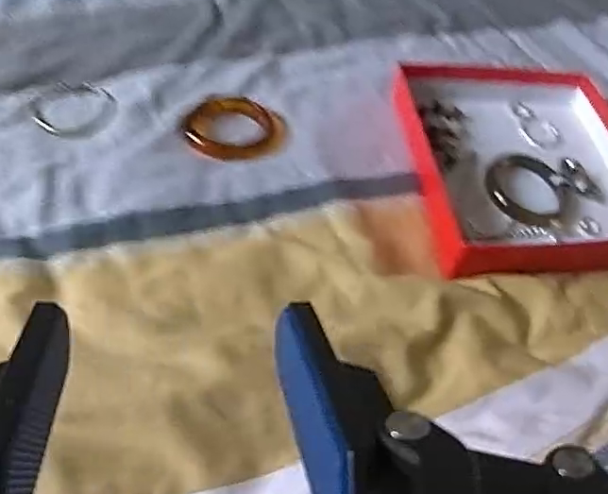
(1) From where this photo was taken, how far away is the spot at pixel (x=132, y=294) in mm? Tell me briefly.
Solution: It's 342 mm away.
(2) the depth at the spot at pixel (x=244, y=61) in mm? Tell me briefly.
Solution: Around 529 mm.
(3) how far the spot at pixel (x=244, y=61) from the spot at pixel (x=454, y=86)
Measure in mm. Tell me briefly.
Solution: Roughly 200 mm.
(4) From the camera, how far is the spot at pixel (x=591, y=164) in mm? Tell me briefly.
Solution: 481 mm or so.
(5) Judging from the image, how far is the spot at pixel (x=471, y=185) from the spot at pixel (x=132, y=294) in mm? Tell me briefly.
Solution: My estimate is 270 mm.
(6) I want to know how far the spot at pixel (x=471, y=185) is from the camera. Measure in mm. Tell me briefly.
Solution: Approximately 447 mm.
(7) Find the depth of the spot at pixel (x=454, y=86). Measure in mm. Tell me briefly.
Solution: Approximately 504 mm.
